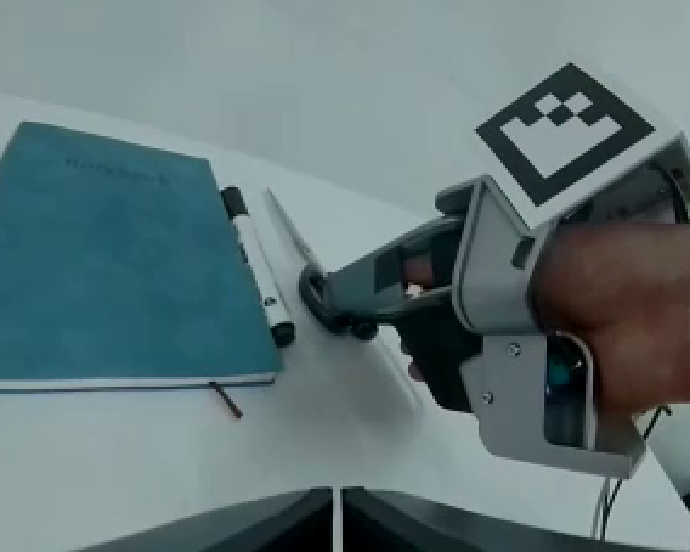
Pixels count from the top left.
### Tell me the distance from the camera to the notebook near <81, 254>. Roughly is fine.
approx. 16 cm

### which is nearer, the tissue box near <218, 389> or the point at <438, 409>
This photo doesn't show any tissue box.

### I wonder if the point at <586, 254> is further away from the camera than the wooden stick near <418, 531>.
I can't spot any wooden stick.

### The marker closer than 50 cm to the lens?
yes

